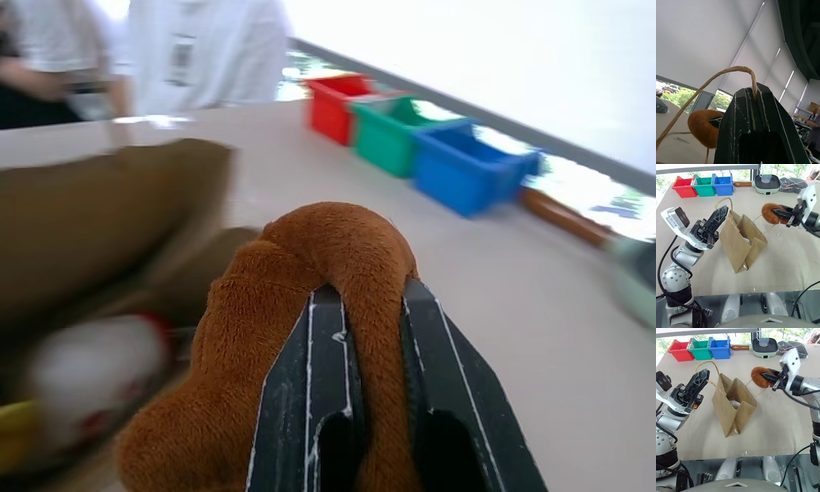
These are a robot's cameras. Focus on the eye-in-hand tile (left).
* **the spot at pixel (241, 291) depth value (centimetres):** 11.4
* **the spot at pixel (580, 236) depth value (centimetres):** 48.2
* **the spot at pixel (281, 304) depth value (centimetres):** 11.1
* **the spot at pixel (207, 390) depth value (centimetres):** 9.5
